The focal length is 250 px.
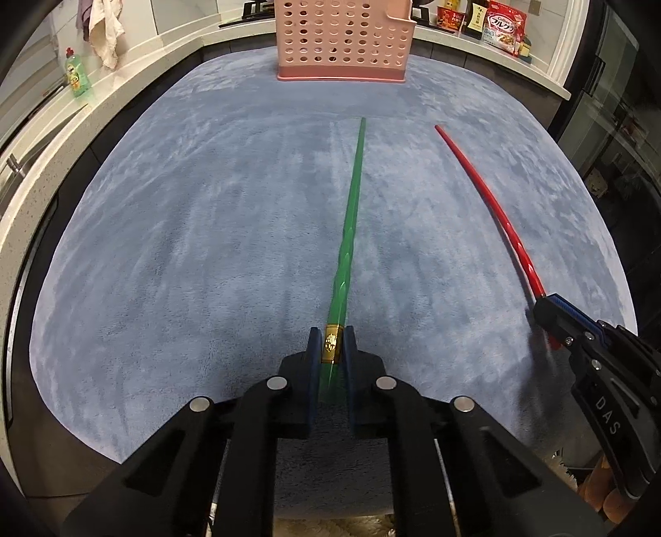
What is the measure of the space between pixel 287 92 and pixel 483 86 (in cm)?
40.9

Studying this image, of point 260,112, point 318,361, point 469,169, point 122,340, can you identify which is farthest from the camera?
point 260,112

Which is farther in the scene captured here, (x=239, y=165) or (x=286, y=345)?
(x=239, y=165)

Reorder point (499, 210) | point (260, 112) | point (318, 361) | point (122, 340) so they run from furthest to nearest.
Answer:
point (260, 112)
point (499, 210)
point (122, 340)
point (318, 361)

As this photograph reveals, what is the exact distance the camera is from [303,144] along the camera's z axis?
19.7 centimetres

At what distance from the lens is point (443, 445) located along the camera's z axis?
0.061 meters

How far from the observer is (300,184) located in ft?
0.572

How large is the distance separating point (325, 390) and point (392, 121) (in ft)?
0.809

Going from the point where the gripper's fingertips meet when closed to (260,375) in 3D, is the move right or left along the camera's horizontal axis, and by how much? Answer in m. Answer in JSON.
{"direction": "left", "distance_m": 0.035}

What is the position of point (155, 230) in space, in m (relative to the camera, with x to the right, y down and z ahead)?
(-0.129, -0.028, 0.153)

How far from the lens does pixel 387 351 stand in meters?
0.124

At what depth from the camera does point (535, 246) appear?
0.533 ft

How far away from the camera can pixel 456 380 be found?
0.384 feet

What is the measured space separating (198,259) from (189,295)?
0.024 meters

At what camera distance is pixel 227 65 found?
1.100 ft

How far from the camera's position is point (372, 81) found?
0.927 ft

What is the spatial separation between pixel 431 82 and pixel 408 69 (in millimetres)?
62

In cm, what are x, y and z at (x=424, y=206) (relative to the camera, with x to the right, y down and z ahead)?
(6.7, -4.5, 17.1)

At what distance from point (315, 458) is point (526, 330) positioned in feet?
0.494

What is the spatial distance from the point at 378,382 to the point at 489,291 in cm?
11.1

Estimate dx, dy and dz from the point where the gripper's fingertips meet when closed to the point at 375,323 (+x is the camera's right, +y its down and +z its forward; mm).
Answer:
(23, -6, 1)

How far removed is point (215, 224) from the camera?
6.16 inches

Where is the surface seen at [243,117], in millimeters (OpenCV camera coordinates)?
(-92, -158, 222)

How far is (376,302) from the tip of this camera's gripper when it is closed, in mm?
30

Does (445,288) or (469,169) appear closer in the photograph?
(445,288)

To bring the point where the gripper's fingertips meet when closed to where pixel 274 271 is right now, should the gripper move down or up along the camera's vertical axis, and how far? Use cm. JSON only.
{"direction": "up", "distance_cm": 3.3}

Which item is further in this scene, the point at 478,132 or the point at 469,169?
the point at 478,132
